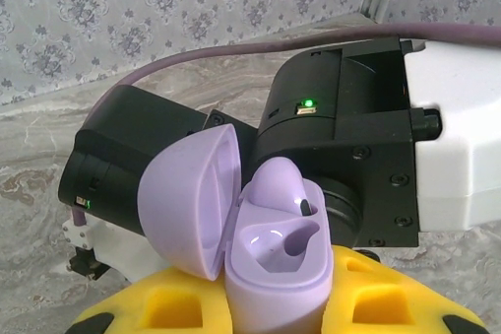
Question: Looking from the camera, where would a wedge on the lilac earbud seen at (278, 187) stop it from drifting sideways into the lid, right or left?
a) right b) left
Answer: b

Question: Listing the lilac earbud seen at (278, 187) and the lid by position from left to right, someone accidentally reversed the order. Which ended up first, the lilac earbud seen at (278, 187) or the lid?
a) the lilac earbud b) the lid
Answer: a

